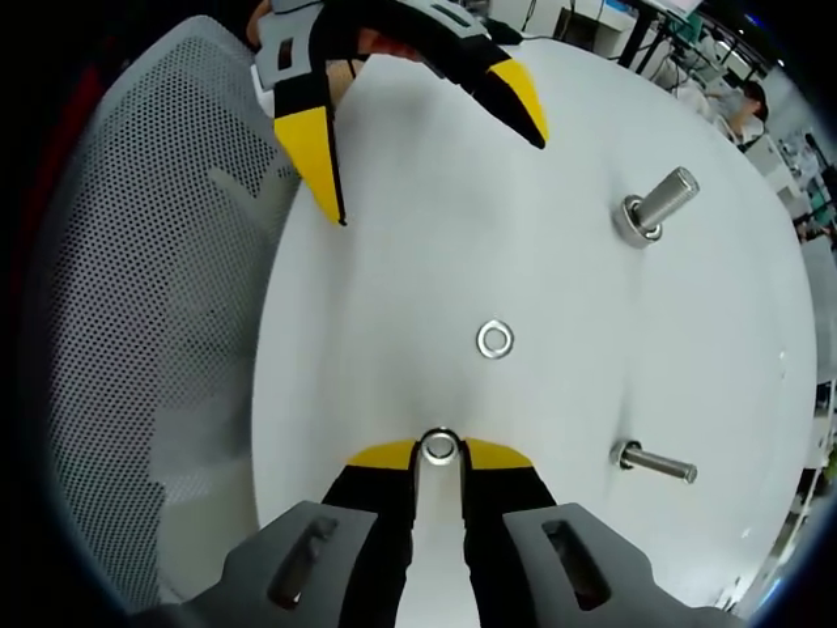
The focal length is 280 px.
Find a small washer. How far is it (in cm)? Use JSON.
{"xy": [495, 326], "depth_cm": 13.8}
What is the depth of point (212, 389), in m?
0.172
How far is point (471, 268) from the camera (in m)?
0.144
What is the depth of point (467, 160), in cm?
15.9
